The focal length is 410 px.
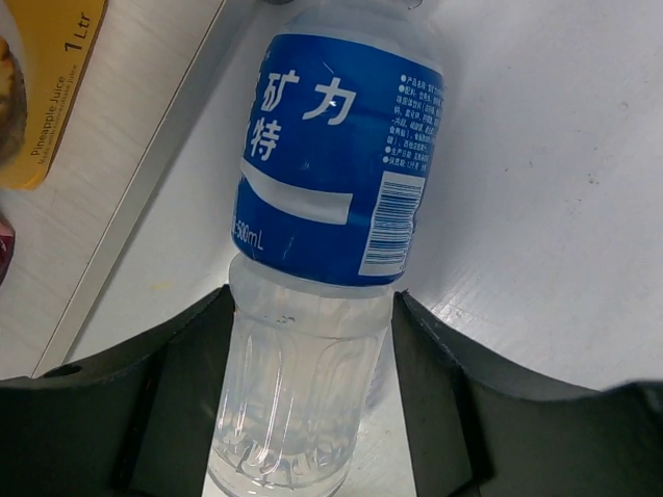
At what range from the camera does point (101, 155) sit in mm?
118

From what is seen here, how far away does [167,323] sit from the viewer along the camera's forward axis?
10.7 cm

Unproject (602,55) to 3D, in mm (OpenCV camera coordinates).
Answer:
(100, -72, 150)

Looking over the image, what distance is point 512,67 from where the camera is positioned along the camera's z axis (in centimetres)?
15.5

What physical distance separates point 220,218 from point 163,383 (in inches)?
4.32

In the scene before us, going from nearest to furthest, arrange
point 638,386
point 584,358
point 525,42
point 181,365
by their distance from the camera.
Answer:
point 638,386
point 181,365
point 525,42
point 584,358

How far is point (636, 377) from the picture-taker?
0.178 meters

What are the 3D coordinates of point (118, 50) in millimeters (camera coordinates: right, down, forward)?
(-58, -53, 109)

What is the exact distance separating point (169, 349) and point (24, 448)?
0.038 meters

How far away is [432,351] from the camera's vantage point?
0.092 m

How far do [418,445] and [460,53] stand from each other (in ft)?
0.457

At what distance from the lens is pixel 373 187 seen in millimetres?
115

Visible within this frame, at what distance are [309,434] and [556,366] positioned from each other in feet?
0.374

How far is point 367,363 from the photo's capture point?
162 mm

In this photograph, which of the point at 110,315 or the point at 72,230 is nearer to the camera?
the point at 72,230

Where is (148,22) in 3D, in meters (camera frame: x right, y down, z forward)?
(-0.048, -0.060, 0.106)

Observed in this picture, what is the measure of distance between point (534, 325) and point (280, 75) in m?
0.148

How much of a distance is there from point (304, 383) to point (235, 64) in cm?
13.1

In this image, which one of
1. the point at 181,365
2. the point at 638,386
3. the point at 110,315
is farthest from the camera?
the point at 110,315

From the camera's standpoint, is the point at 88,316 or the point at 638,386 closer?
the point at 638,386

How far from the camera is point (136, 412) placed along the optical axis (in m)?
0.075

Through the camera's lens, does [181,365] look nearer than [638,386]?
No

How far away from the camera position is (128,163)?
11.8cm
